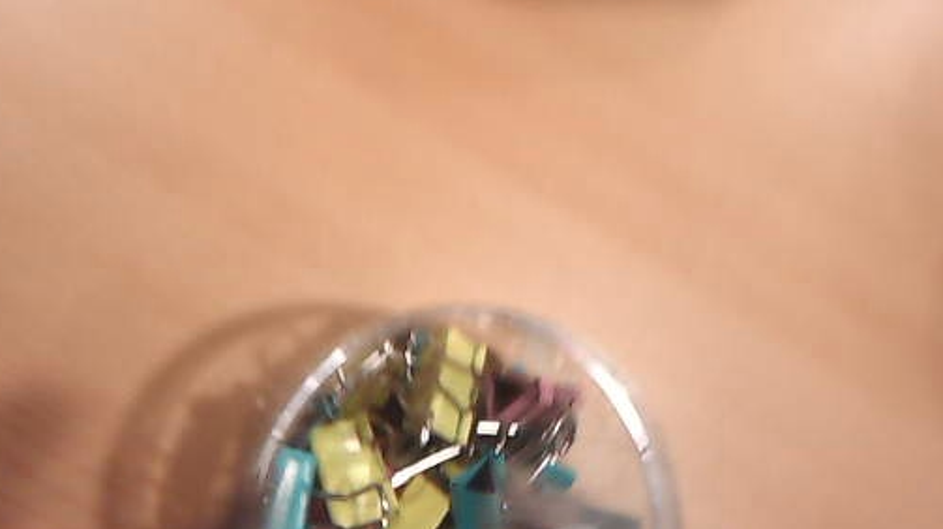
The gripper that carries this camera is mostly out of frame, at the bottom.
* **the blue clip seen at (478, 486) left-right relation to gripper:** right
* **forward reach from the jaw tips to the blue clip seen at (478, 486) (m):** 0.08
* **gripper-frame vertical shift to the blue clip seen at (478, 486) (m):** down 0.09
